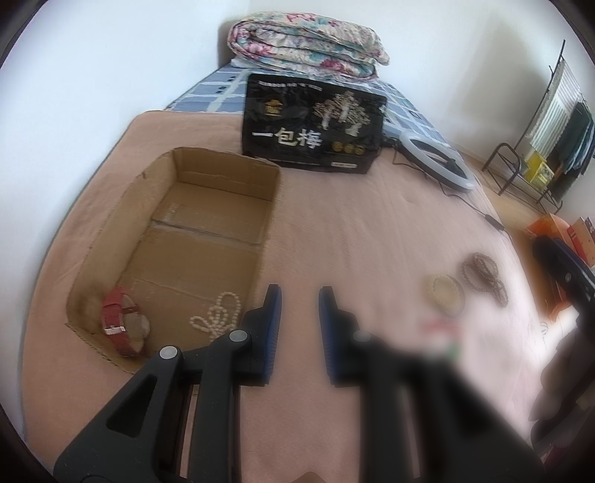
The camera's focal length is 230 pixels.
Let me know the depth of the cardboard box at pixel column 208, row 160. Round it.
0.28 m
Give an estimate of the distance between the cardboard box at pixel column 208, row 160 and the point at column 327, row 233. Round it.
0.19 m
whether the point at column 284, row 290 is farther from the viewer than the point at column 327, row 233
no
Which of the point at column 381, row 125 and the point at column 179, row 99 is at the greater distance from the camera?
the point at column 179, row 99
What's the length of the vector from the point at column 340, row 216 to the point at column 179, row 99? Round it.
0.62 m
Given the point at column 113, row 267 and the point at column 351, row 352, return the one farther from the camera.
the point at column 113, row 267
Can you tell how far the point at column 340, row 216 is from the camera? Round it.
0.33 m
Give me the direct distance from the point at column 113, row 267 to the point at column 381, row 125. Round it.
0.45 m
